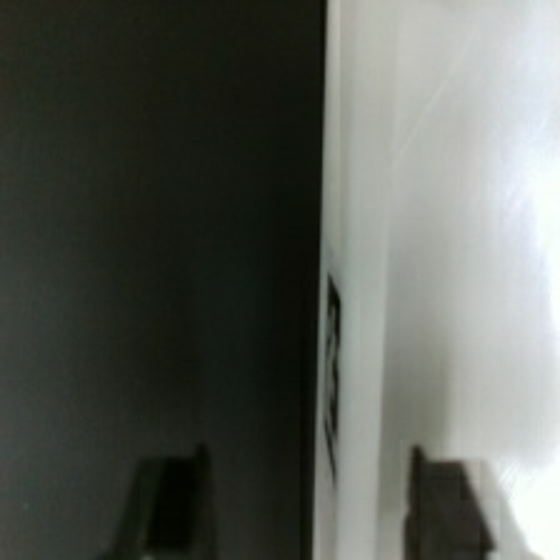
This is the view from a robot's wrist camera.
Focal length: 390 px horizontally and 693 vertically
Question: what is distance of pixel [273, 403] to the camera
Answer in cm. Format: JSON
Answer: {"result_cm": 12.8}

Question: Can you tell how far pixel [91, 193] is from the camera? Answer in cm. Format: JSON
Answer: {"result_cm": 12.0}

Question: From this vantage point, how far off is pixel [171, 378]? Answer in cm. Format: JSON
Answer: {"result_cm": 12.6}

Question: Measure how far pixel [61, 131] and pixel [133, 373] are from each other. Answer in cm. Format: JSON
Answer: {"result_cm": 4.6}

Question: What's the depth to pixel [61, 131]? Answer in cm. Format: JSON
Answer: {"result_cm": 11.7}

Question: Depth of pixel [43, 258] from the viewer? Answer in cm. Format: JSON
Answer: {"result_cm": 12.1}

